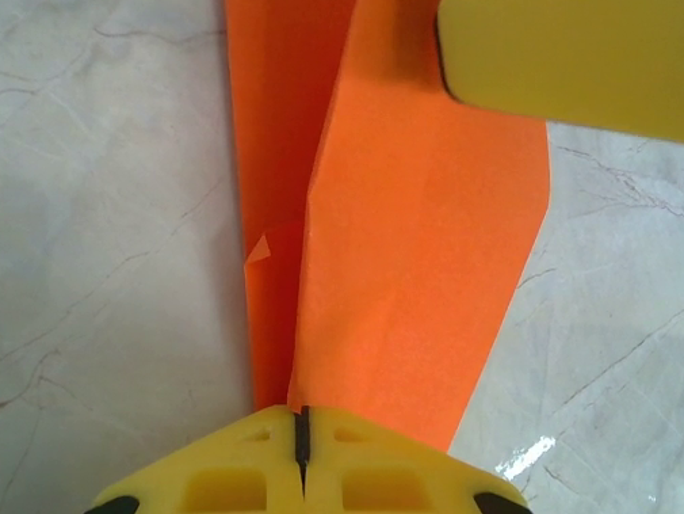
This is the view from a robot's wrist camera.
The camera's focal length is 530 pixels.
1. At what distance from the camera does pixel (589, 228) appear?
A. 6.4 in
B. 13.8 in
A. 6.4 in
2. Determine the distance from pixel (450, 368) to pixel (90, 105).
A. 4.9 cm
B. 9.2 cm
B. 9.2 cm
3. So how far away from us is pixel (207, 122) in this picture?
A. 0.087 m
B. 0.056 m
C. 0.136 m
A. 0.087 m
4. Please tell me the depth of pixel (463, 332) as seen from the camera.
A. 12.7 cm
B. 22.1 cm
A. 12.7 cm
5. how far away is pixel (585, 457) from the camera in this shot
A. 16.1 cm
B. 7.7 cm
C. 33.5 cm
A. 16.1 cm
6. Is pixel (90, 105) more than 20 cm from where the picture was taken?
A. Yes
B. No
B. No
